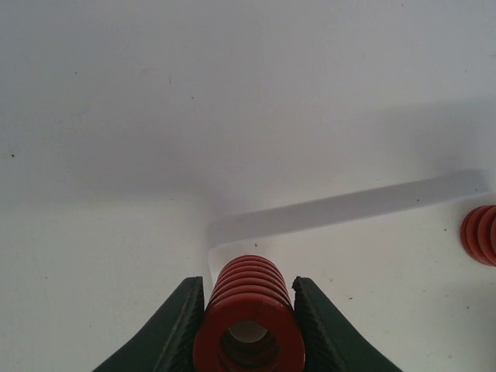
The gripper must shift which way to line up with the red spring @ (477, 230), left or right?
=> right
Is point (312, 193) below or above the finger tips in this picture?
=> above
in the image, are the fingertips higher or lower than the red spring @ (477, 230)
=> lower
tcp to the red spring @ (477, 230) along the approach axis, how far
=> roughly 47 mm
